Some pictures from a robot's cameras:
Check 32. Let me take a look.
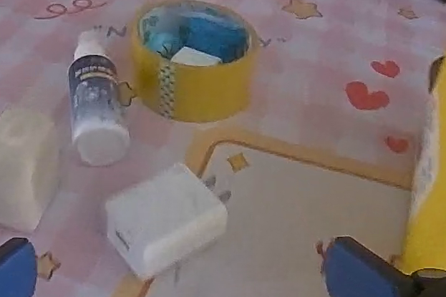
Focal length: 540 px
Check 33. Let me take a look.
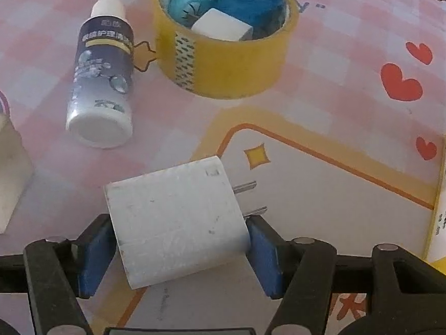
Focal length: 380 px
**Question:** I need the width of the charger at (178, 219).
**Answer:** 4.4 cm

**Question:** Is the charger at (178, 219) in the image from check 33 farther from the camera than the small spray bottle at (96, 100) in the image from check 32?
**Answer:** Nope

